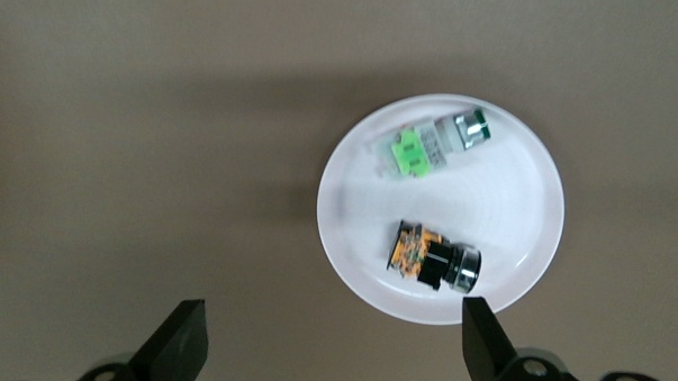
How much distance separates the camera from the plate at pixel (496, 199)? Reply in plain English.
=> The image puts the plate at pixel (496, 199) at a depth of 336mm.
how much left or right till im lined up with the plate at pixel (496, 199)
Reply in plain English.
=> Centering the tool tip on the plate at pixel (496, 199) calls for a sideways translation of 116mm right.
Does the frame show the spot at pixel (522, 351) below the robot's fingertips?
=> Yes.
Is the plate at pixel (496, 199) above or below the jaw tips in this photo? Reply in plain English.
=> The plate at pixel (496, 199) appears above the jaw tips in the photo.
